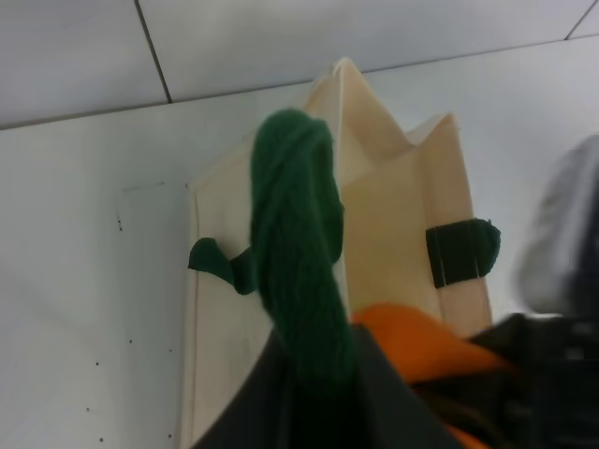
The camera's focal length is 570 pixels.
Input: Need depth of the surface at x=103, y=422 from the camera. Roughly is fine.
Output: 41 centimetres
Input: What's the depth to the surface at x=240, y=42? Roughly is fine.
Output: 42 centimetres
Input: Find the real distance, not the image one, between the surface at x=103, y=422 and the surface at x=3, y=108. Roughly is fine.
Output: 25 centimetres
Input: What's the distance to the surface at x=533, y=207 from the camera position? Roughly is fine.
Output: 48 centimetres
Input: In this picture, how far from the camera is the surface at x=299, y=72? Roughly is fine.
Output: 48 centimetres
Input: What is the distance between the surface at x=533, y=207 and the surface at x=448, y=65, measured point to point? Roughly is fine.
Output: 14 centimetres
Input: Camera distance of the surface at x=143, y=249? Roughly is fine.
Output: 44 centimetres
Input: How long would a straight line from the surface at x=143, y=249 to the surface at x=240, y=42 be? Roughly is fine.
Output: 17 centimetres
